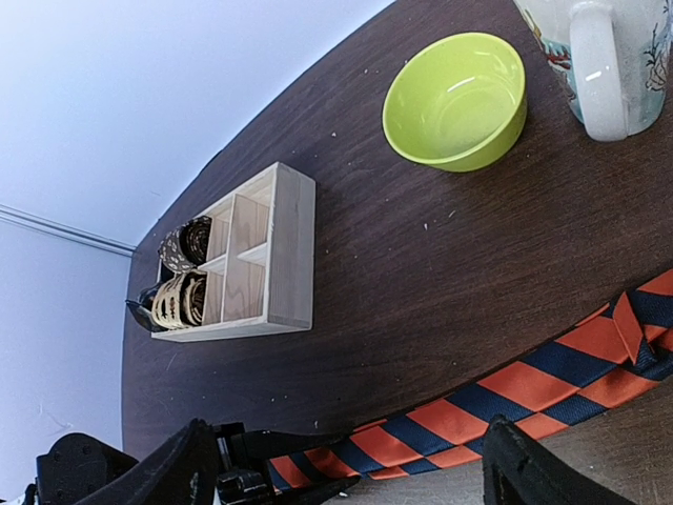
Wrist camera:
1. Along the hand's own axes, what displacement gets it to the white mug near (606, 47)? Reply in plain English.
Shift 9.2 cm right, 11.7 cm up and 4.7 cm forward.
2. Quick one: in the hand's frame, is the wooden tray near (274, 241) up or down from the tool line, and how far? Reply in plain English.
Move 3.4 cm down.
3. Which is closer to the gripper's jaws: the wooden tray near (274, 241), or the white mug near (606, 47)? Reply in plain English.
The white mug is closer.
